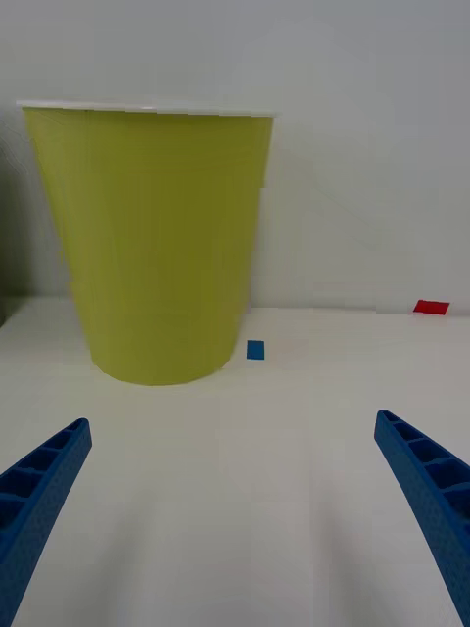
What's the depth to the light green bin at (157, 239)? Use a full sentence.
The distance between the lens and the light green bin at (157, 239) is 0.279m.

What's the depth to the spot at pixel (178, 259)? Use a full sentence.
The distance between the lens and the spot at pixel (178, 259) is 0.292m.

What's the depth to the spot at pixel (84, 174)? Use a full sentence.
The distance between the lens and the spot at pixel (84, 174) is 0.257m.

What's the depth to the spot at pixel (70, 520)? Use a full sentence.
The distance between the lens and the spot at pixel (70, 520) is 0.239m.

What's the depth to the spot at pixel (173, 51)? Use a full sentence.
The distance between the lens and the spot at pixel (173, 51) is 0.372m.

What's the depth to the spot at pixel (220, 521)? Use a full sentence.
The distance between the lens and the spot at pixel (220, 521) is 0.243m.

